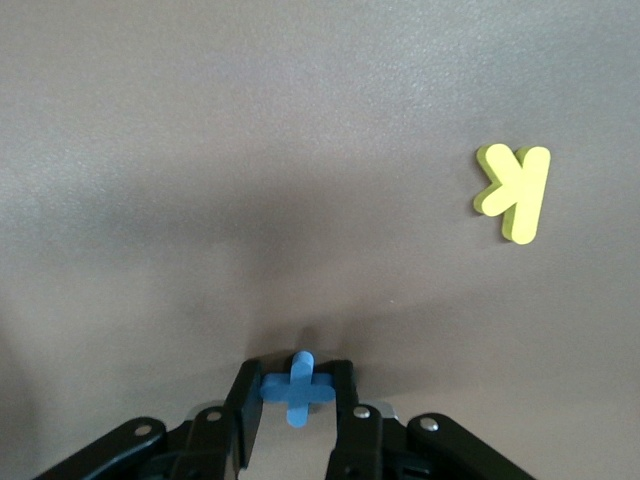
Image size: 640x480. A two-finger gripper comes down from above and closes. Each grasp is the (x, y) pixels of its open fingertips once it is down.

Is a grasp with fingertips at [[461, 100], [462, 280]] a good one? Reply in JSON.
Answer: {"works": false, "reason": "slips"}

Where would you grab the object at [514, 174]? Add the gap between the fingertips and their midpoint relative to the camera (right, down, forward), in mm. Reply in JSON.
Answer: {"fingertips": [[479, 257], [554, 119]], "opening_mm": 53, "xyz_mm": [68, -18, 136]}

